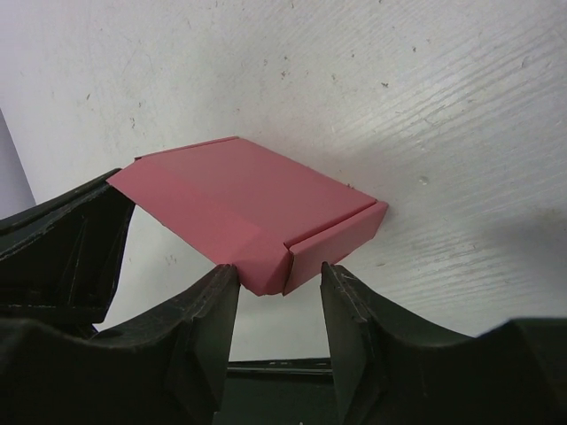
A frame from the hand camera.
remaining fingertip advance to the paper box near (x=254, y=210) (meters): 0.02
